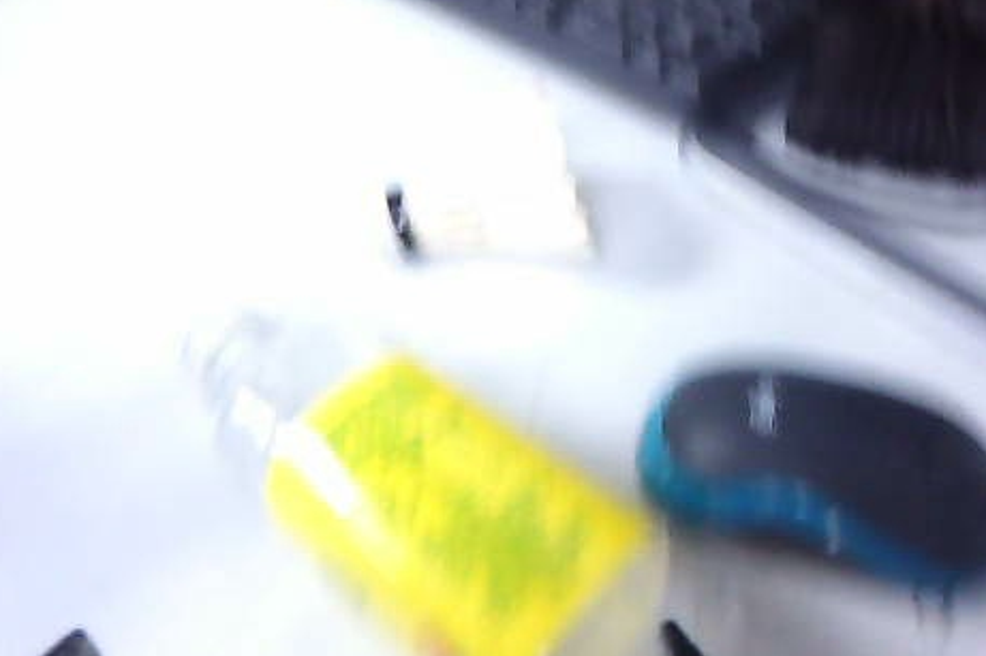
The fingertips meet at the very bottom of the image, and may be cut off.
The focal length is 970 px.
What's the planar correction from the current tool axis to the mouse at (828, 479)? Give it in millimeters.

Aligning the claw with the mouse at (828, 479) in the tool frame takes 95 mm to the right and 92 mm down.

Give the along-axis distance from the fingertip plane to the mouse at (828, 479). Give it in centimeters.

Around 11.9 cm forward.

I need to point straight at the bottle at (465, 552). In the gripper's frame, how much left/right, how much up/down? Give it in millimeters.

You'd move 5 mm to the right and 85 mm down.

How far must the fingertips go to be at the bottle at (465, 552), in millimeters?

Something like 121 mm.

